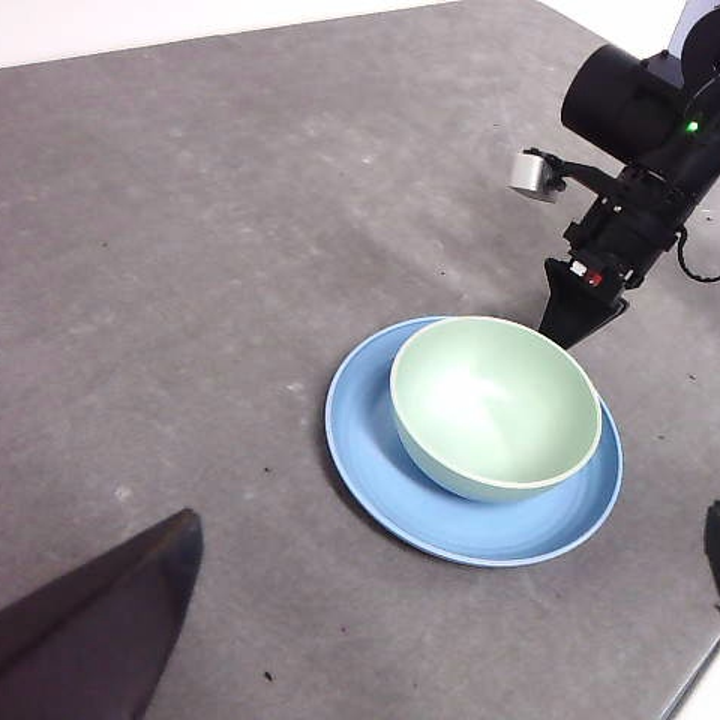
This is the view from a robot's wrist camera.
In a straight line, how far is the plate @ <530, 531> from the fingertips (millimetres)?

310 millimetres from the fingertips.

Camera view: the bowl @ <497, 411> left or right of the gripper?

Pretty sure it's right.

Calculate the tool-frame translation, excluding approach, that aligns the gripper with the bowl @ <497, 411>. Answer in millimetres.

In the gripper's own frame, pointing the fingers straight at the bowl @ <497, 411> calls for a shift of 27 millimetres to the right and 131 millimetres down.

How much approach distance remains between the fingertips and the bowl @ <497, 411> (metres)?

Approximately 0.334 metres.

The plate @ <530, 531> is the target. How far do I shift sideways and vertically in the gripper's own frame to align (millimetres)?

It's 44 millimetres to the right and 175 millimetres down.

